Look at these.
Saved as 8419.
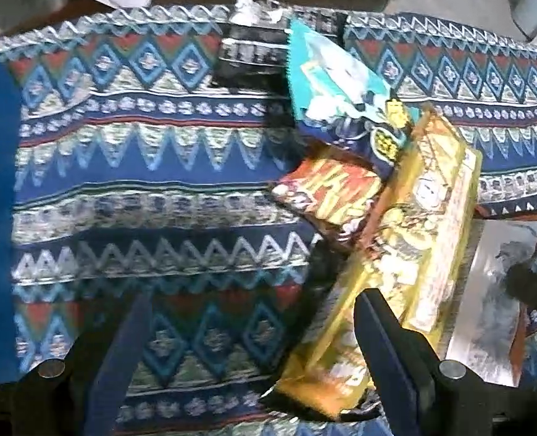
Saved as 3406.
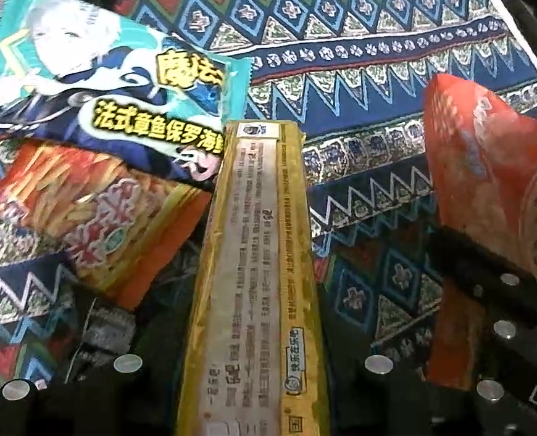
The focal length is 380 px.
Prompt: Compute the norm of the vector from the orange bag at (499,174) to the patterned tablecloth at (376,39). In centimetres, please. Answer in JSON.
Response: {"estimate_cm": 18.6}

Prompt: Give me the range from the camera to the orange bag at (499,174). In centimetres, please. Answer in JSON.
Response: {"estimate_cm": 14.0}

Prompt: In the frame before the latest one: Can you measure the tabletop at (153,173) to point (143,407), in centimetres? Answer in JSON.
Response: {"estimate_cm": 15.2}

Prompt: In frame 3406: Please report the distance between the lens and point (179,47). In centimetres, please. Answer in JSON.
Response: {"estimate_cm": 19.0}

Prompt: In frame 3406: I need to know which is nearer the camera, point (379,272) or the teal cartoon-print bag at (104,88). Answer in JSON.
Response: {"estimate": "teal cartoon-print bag at (104,88)"}

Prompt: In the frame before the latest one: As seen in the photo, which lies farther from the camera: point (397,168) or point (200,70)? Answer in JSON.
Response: {"estimate": "point (200,70)"}

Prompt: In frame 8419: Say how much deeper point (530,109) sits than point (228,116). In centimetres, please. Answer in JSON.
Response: {"estimate_cm": 7.0}

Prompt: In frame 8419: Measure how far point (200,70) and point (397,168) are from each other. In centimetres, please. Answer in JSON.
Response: {"estimate_cm": 16.8}

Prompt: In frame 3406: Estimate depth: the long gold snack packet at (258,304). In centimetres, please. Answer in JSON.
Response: {"estimate_cm": 9.2}

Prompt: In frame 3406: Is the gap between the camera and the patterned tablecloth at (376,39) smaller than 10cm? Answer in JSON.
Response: {"estimate": false}

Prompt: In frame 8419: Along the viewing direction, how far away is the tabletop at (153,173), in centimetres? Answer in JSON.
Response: {"estimate_cm": 24.5}

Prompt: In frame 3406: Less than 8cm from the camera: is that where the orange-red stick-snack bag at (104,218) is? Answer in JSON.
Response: {"estimate": false}

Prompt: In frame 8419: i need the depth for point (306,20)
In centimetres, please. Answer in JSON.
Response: {"estimate_cm": 27.1}

